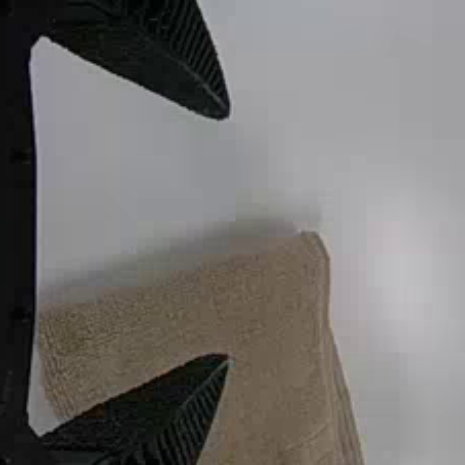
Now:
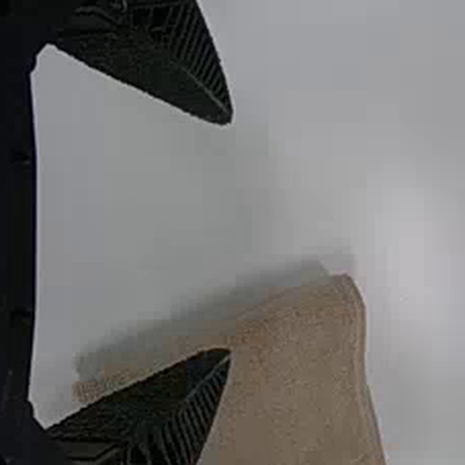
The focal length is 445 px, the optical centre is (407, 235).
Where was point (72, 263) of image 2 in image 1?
[55, 257]
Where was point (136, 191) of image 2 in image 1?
[117, 189]
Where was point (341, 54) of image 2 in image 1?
[315, 61]
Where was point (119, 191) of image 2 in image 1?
[101, 189]
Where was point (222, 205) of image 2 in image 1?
[201, 204]
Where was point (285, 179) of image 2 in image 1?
[263, 179]
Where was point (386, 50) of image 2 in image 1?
[359, 57]
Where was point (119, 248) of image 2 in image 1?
[101, 244]
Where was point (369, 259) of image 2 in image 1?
[347, 257]
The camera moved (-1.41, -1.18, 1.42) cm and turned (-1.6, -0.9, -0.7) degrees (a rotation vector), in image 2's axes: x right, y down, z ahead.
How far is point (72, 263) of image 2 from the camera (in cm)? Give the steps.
Same point in image 1: (55, 257)
Lens distortion: too large to triangulate
Depth by eye ≈ 23.1 cm
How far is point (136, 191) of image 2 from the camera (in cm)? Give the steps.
Same point in image 1: (117, 189)
Lens distortion: small
Corrected for the turn = (117, 189) rotated by (1.6, 0.9, 0.7) degrees = (127, 173)
Parallax in y = 173 - 191 = -18 px
Pixels from centre = 173 - 235 = -62 px
Depth = (focal length × move down - pixels from centre × move ahead) / parallax = (445 × (-1.18) - (-62) × 1.42) / (-18) = (-525.1 - (-88.04)) / (-18) = -437.06 / (-18) = 24.3 cm
